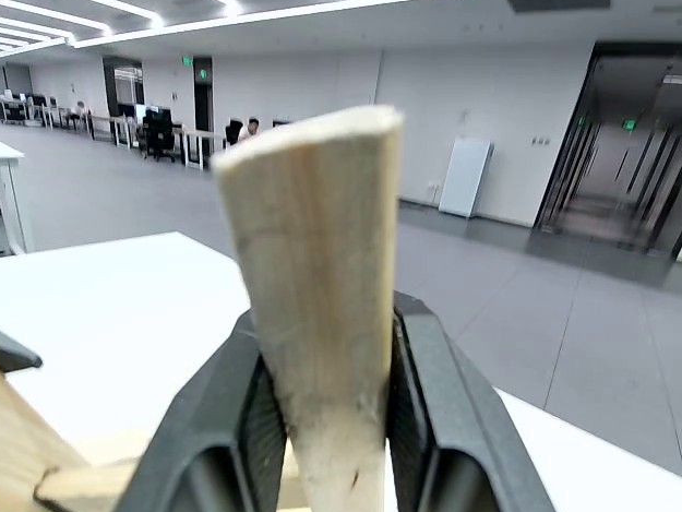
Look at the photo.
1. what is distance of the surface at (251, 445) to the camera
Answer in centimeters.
about 5.6 centimeters
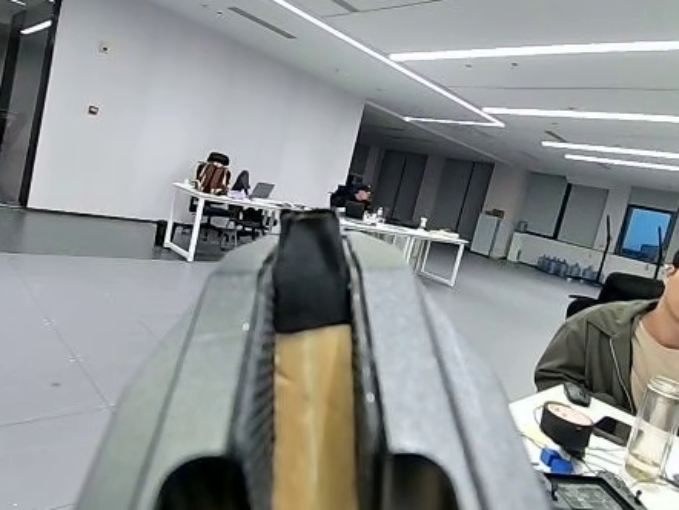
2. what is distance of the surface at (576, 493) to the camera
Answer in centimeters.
about 73.0 centimeters
